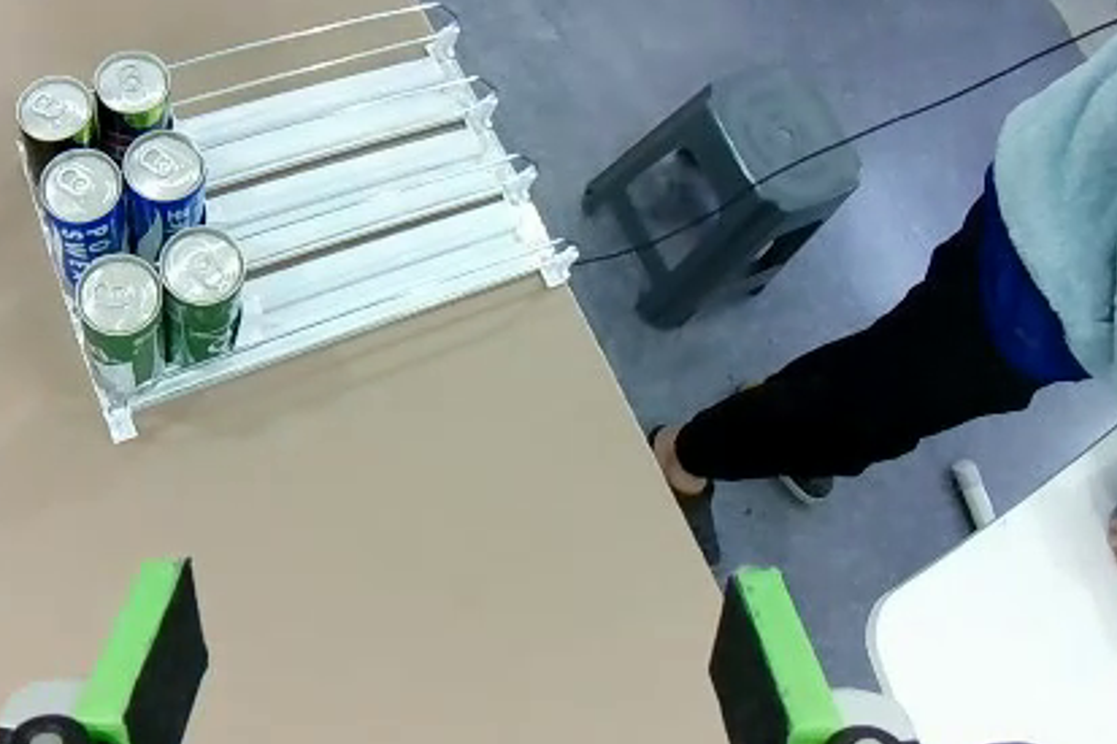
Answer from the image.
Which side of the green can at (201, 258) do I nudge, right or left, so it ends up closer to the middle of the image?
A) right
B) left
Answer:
B
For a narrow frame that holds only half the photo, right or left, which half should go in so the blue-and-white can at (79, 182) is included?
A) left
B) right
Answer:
A
